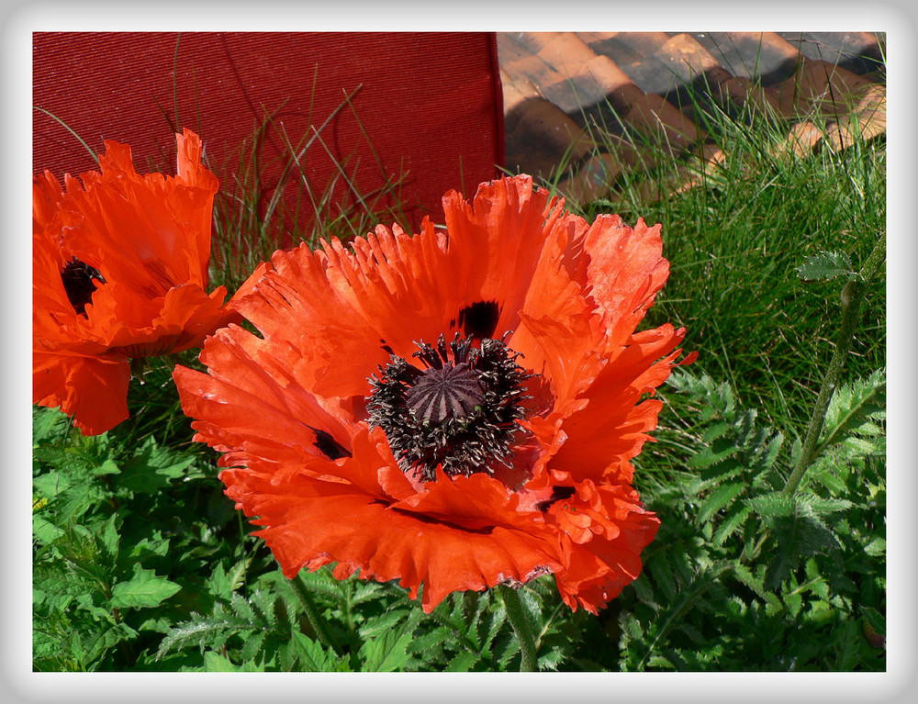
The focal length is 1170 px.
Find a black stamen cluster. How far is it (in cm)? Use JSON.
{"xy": [451, 407], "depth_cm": 31.9}
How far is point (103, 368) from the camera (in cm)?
33.1
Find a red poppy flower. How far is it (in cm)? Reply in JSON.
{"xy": [449, 400], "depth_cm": 32.0}
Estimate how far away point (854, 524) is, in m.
0.420
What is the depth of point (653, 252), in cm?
30.9
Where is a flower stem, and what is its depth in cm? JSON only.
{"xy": [836, 361], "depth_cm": 33.3}
